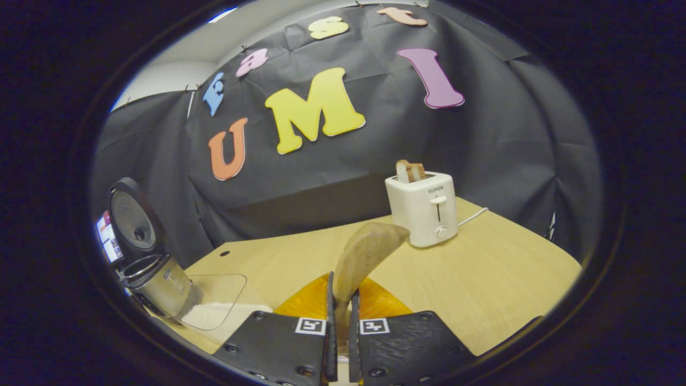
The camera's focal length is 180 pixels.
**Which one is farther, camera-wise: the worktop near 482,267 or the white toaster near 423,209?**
The white toaster

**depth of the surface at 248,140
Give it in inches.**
25.2 in

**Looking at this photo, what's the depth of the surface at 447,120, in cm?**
42.8 cm

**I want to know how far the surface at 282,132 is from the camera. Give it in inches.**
22.9 in

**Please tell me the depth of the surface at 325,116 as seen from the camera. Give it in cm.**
52.1 cm

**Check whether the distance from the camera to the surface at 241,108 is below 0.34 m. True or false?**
False

